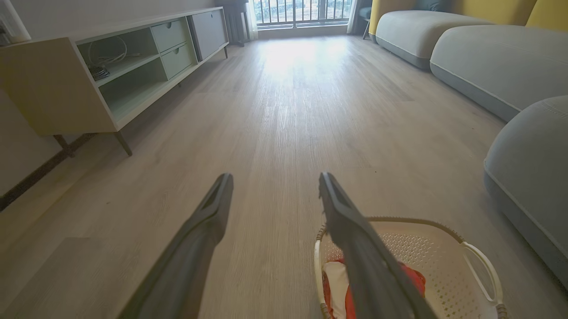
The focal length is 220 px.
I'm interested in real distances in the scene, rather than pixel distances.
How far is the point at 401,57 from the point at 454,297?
79.96 inches

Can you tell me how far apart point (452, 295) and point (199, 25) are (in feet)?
6.675

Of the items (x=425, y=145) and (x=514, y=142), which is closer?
(x=514, y=142)

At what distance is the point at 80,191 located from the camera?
0.854 m

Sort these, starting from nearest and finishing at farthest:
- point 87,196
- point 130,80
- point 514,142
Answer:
point 514,142, point 87,196, point 130,80

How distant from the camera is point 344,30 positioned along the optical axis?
3.384m

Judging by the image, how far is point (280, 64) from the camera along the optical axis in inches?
83.54

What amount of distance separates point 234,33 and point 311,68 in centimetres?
181.9

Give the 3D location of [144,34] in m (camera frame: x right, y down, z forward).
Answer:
(-0.738, -0.634, 1.138)

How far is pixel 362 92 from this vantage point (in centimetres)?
142.5

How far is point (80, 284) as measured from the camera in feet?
1.815

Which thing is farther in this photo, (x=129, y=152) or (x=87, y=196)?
(x=129, y=152)

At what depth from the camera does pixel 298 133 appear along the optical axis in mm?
1074

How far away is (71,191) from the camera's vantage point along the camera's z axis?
85.3 centimetres

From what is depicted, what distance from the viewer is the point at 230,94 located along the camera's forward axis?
1572mm

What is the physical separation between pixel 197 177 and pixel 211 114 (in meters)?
0.565

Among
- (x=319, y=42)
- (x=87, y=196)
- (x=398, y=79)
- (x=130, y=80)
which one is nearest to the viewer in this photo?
(x=87, y=196)

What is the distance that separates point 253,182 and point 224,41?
78.55 inches

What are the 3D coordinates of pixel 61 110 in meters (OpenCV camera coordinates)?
(-0.885, -0.171, 0.834)

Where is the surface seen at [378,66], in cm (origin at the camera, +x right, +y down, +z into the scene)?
(82.6, -75.5, 187.1)

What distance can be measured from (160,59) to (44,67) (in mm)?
567

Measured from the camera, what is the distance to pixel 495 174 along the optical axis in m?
0.577

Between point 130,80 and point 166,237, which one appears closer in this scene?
point 166,237
